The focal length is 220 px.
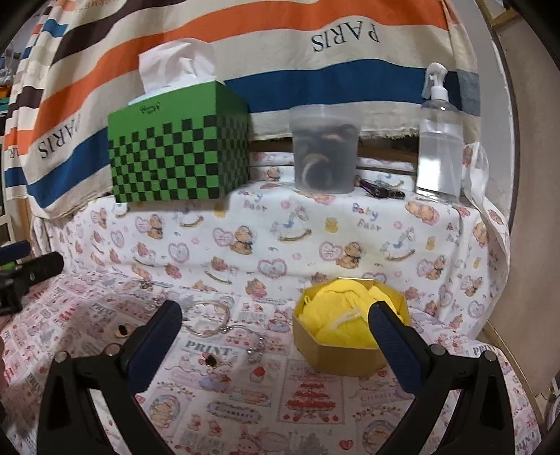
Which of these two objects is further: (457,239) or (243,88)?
(243,88)

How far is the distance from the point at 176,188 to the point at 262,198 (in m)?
0.10

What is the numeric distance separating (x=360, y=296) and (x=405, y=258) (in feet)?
0.23

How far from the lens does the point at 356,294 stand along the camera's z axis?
24.0 centimetres

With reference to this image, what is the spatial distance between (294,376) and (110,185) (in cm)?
40.0

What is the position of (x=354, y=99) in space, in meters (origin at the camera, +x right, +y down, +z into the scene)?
(0.105, -0.182, 0.260)

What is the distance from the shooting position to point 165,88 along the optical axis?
8.94 inches

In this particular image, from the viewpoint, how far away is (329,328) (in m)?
0.18

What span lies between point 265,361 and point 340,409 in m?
0.09

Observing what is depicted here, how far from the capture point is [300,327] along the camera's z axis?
7.43 inches

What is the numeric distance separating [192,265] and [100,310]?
0.16m

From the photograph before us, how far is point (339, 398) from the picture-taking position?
0.457 feet

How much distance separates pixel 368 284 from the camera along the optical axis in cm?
25.1

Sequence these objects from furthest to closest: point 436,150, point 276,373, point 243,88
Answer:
point 243,88 → point 436,150 → point 276,373

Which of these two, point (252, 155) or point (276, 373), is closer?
point (276, 373)

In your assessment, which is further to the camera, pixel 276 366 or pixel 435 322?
pixel 435 322

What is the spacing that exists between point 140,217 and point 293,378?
11.17 inches

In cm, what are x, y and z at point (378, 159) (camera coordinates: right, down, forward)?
(15.9, -11.1, 31.9)

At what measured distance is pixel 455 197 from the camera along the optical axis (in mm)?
238

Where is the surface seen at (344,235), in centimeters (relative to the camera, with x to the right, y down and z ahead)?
(7.4, 0.9, 24.3)

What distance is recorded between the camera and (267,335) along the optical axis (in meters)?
0.22

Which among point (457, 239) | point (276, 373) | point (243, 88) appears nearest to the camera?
point (276, 373)

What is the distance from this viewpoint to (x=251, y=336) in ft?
0.72
